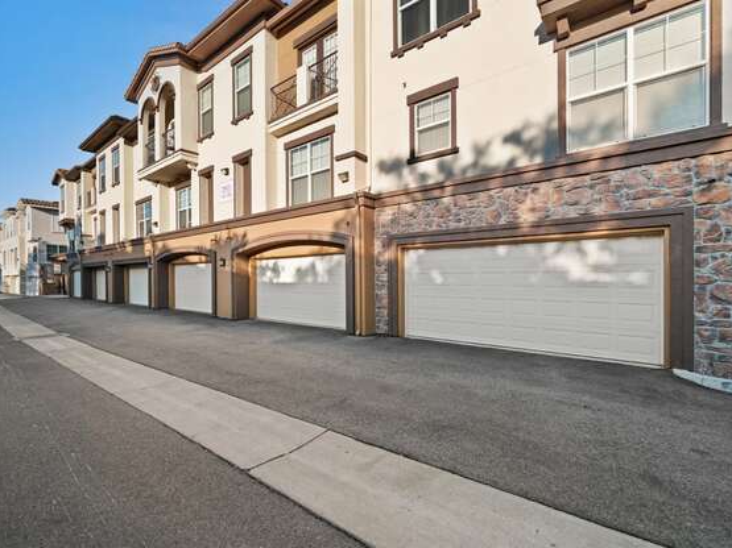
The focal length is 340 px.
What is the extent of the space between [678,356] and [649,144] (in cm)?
352

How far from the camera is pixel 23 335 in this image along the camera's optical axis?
10.0m

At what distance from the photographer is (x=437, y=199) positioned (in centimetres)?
803

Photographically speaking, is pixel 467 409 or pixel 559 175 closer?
pixel 467 409

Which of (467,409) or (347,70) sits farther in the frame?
(347,70)

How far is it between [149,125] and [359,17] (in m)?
12.5

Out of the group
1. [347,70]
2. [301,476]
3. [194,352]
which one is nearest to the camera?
[301,476]

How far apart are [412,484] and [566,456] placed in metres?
1.48

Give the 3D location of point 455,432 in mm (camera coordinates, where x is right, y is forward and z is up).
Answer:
(945, 3543, -1658)

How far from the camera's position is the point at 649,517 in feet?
7.29

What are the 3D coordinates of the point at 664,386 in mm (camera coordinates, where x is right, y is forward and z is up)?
(4318, 4747, -1631)

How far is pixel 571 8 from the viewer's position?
598cm

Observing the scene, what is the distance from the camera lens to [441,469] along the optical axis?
2875 millimetres

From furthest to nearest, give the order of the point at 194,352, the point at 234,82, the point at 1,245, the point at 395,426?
1. the point at 1,245
2. the point at 234,82
3. the point at 194,352
4. the point at 395,426

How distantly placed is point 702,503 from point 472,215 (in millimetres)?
5946

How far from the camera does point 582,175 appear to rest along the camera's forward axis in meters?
6.16

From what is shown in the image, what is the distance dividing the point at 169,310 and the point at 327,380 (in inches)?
517

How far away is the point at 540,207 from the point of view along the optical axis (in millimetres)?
6641

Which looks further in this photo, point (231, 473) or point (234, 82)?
point (234, 82)

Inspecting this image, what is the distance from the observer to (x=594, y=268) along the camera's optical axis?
20.3 ft

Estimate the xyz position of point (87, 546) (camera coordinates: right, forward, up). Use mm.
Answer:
(-1709, 2221, -1682)

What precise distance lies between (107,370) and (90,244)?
22.8 m

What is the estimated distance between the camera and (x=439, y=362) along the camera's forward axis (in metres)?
6.33
